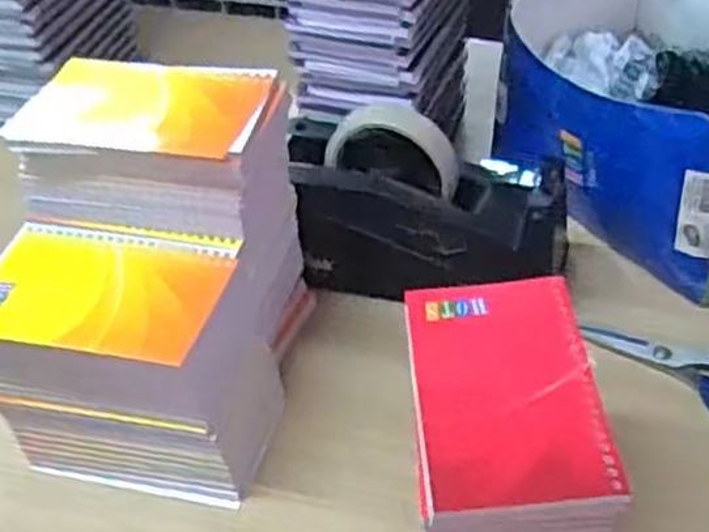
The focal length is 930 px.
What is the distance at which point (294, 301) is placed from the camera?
62.4 centimetres

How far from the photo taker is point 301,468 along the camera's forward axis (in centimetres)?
53.9

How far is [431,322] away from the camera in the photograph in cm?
44.4

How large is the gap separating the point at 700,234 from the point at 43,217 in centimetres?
40.1

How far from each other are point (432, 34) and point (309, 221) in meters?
0.164

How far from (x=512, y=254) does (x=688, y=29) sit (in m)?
0.300

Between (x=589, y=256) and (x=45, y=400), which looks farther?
(x=589, y=256)

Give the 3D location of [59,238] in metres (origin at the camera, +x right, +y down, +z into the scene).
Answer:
(-0.165, -0.015, 0.533)

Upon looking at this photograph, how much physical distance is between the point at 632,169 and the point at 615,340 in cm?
11.2

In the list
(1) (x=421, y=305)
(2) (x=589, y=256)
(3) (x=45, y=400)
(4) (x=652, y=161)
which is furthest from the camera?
(2) (x=589, y=256)

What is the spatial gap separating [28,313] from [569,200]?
359mm

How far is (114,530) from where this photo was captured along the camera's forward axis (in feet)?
1.694

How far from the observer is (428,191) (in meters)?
0.610

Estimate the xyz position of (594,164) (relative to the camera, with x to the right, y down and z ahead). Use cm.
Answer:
(16.1, -6.8, 61.4)

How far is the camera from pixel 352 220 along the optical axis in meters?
0.596

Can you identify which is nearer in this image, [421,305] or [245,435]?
[421,305]

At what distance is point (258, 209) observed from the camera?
524 mm

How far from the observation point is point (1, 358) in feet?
1.650

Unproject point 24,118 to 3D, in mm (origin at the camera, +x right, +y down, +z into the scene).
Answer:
(-183, -82, 528)

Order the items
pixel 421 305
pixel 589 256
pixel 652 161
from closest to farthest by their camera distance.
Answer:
pixel 421 305
pixel 652 161
pixel 589 256

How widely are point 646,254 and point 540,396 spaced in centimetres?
24.9

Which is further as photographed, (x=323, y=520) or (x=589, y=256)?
(x=589, y=256)

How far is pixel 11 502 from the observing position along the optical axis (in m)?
0.528
